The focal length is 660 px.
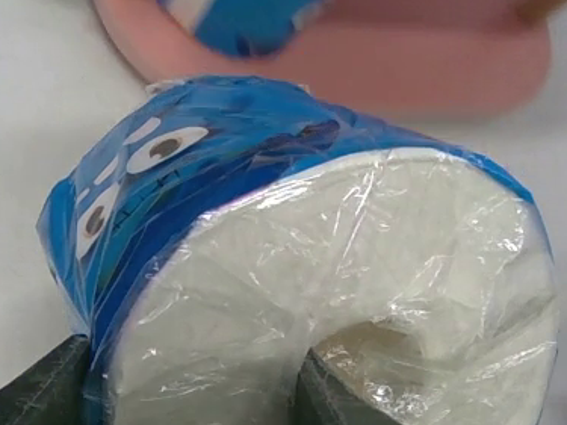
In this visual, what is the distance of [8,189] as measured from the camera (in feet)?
1.17

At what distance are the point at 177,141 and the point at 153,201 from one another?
21 millimetres

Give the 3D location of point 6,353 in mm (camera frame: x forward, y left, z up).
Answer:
(329, 147, -74)

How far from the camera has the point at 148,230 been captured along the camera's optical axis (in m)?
0.12

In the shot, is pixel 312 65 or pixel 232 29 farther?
pixel 312 65

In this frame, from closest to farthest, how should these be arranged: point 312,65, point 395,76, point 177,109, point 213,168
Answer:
1. point 213,168
2. point 177,109
3. point 312,65
4. point 395,76

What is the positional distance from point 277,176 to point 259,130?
0.02 m

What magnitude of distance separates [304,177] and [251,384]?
0.04 m

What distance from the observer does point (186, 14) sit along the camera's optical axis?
1.330ft

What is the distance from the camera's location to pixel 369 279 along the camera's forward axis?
13.2cm

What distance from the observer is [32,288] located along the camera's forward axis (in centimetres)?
34.6

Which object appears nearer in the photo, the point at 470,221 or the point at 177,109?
the point at 470,221

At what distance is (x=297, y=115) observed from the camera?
14.9 centimetres

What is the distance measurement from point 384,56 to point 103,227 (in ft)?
1.28

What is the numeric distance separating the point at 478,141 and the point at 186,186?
1.528ft

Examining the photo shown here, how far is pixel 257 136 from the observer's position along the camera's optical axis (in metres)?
0.14

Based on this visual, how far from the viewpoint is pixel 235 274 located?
0.399ft

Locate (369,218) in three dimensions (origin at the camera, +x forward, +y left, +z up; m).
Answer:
(0.130, -0.016, -0.001)

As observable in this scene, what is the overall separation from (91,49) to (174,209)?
0.32 meters

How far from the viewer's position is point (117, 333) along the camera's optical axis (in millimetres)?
117

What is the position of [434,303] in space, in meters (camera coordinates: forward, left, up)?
(0.139, -0.031, -0.019)

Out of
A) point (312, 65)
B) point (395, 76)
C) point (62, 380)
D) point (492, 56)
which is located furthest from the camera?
point (492, 56)

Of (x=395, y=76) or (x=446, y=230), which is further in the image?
(x=395, y=76)
